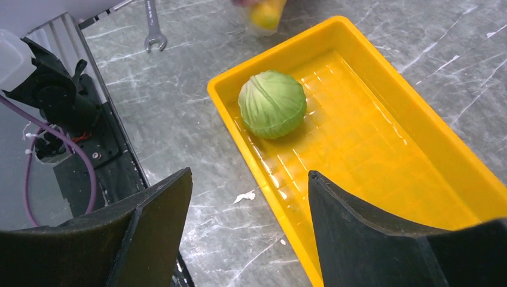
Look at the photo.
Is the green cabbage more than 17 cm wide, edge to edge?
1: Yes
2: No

2: No

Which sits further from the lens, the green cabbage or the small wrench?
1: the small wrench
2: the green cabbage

1: the small wrench

